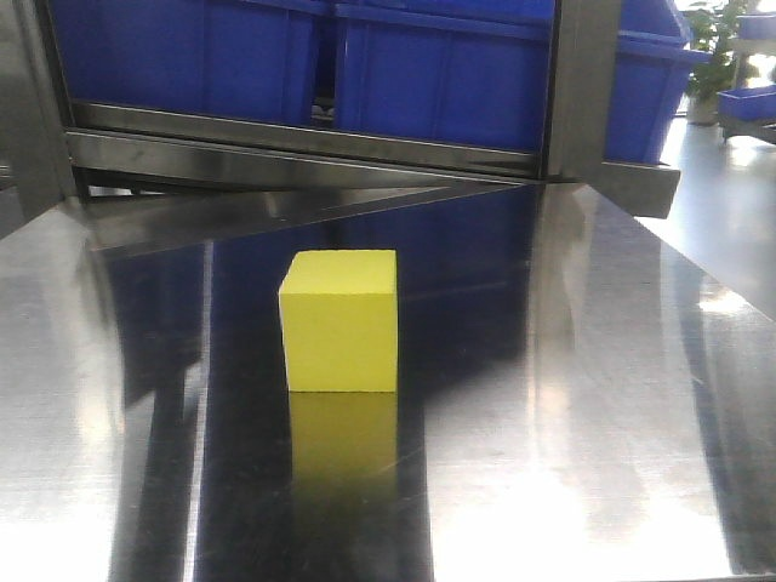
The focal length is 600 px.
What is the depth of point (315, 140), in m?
0.75
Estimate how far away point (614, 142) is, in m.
0.81
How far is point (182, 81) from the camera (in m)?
0.77
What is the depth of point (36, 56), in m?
0.65
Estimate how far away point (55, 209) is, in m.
0.70
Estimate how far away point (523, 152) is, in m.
0.79
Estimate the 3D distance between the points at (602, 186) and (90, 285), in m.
0.67
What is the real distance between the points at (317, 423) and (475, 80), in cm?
56.9
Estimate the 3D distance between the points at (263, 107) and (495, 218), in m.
0.35
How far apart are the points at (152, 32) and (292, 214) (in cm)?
28.5
